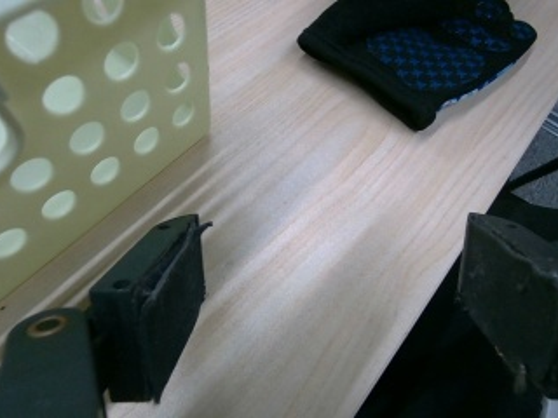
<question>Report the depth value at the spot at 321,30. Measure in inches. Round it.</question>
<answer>About 6 inches</answer>
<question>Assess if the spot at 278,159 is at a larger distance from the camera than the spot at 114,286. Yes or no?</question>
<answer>Yes</answer>
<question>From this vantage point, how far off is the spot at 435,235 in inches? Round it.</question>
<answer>About 5 inches</answer>
